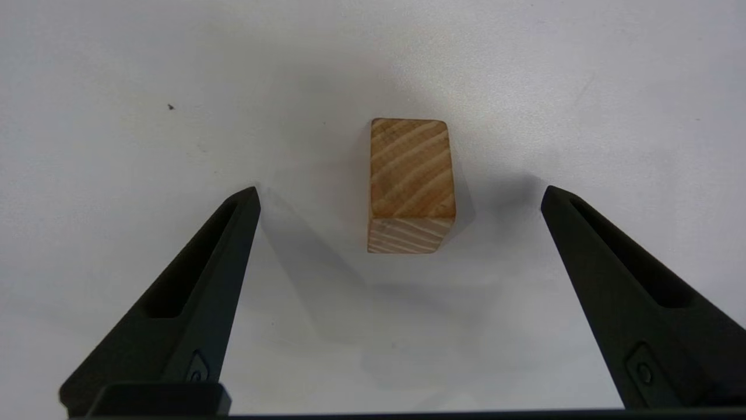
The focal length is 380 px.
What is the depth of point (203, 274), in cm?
8.5
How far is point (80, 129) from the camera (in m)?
0.119
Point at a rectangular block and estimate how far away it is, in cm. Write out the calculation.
Pixel: (412, 199)
Endpoints: (370, 185), (453, 188)
Apparent span = √((453 − 370)² + (188 − 185)²) = 83 px
Real span ≈ 2.5 cm
Distance = focal length × real span ÷ apparent span = 380 × 2.5 ÷ 83 = 11.4 cm
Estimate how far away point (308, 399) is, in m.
0.167
